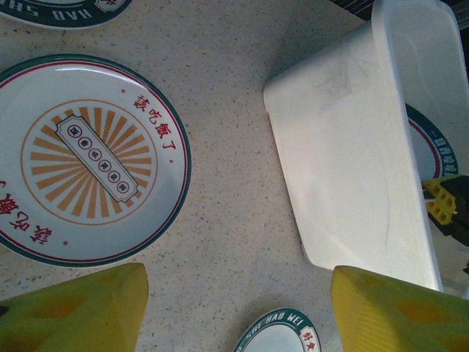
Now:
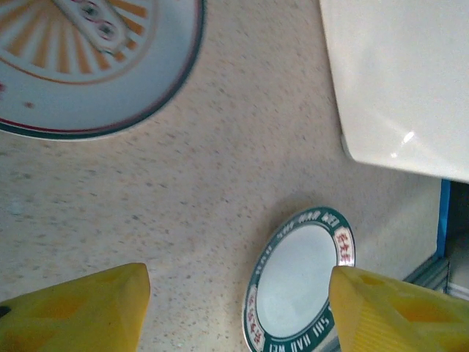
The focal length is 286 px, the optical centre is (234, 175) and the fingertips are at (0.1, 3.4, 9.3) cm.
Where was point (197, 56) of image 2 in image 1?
[184, 196]
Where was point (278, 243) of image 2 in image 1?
[247, 342]
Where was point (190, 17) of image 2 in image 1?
[180, 172]
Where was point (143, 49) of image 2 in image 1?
[146, 196]
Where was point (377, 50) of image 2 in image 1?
[317, 186]
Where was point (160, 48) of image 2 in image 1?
[158, 194]
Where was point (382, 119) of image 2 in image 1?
[327, 234]
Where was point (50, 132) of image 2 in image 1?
[77, 262]
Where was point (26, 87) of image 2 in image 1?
[66, 231]
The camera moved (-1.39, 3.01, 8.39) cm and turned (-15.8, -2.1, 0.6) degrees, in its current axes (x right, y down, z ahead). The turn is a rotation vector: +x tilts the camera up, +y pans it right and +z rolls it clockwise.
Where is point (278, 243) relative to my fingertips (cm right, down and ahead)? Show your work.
Match in image 1: (247, 342)
Lens distortion: small
Corrected for the turn = (247, 342) rotated by (15.8, 2.1, -0.6) degrees = (257, 249)
Disparity in x = 257 − 278 = -21 px
Pixels from centre = 257 − 234 = 23 px
Depth = (focal length × move right − pixels from centre × move ahead) / disparity = (286 × (-1.39) − 23 × 8.39) / (-21) = (-397.54 − 192.97) / (-21) = -590.51 / (-21) = 28.1 cm
Right of the camera = (x − centre x) × depth / focal length = (278 − 234) × 28.1 / 286 = 4.3 cm
Down from the camera = (y − centre y) × depth / focal length = (243 − 175) × 28.1 / 286 = 6.7 cm
Offset = (right, down, depth) − fingertips = (4.3, 6.7, 28.1) − (0.1, 3.4, 9.3) = (4.2, 3.3, 18.8) cm
Is that point where the fingertips would close? no
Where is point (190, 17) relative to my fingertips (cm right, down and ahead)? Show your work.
Match in image 1: (180, 172)
Lens distortion: small
Corrected for the turn = (180, 172) rotated by (15.8, 2.1, -0.6) degrees = (188, 92)
Disparity in y = 92 − 17 = 75 px
Pixels from centre = 92 − 175 = -83 px
Depth = (focal length × move down − pixels from centre × move ahead) / disparity = (286 × 3.01 − (-83) × 8.39) / 75 = (860.86 − (-696.37)) / 75 = 1557.23 / 75 = 20.8 cm
Right of the camera = (x − centre x) × depth / focal length = (190 − 234) × 20.8 / 286 = -3.2 cm
Down from the camera = (y − centre y) × depth / focal length = (17 − 175) × 20.8 / 286 = -11.5 cm
Offset = (right, down, depth) − fingertips = (-3.2, -11.5, 20.8) − (0.1, 3.4, 9.3) = (-3.3, -14.9, 11.5) cm
Is that point where the fingertips would close? no
